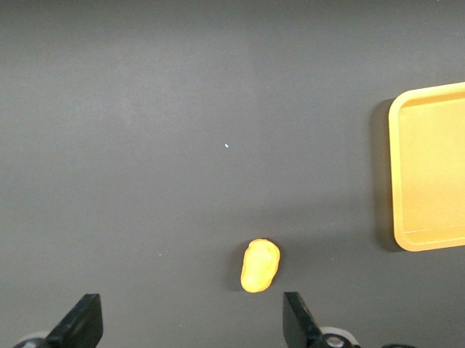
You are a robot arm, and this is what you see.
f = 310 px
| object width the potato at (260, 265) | 60 mm |
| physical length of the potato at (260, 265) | 93 mm |
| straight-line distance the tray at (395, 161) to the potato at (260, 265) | 277 mm |
